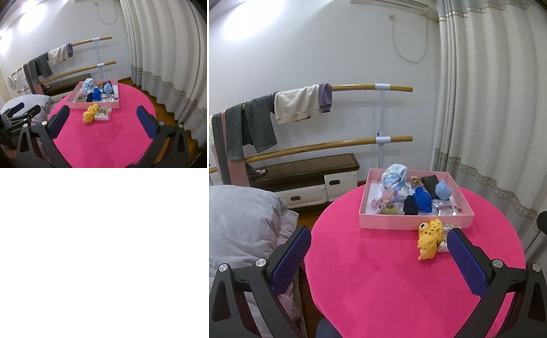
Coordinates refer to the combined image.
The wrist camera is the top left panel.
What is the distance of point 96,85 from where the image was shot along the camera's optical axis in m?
0.604

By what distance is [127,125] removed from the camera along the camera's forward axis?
0.279 m

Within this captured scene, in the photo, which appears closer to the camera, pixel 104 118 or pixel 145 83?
pixel 104 118

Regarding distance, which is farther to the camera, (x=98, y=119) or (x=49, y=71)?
(x=49, y=71)

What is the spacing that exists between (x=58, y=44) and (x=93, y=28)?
802mm

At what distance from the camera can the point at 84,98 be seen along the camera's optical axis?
0.458 metres

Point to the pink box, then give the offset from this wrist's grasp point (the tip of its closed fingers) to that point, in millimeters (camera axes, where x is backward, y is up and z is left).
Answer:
[80,105], offset (-267, -81, 114)

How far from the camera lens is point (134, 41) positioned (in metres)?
1.328

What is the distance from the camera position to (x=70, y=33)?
1.297m

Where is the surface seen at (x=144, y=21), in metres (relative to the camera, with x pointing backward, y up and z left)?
(-0.890, 1.043, -0.696)

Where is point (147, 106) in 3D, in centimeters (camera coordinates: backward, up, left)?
(-34.1, -11.6, -22.2)

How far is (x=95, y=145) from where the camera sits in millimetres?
225

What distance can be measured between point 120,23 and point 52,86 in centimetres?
208.9

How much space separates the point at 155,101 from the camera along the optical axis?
1.217 metres

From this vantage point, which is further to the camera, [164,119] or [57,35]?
[57,35]

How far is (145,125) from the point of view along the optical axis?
0.255 ft

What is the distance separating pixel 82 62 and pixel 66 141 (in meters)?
1.569

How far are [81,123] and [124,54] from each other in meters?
1.811
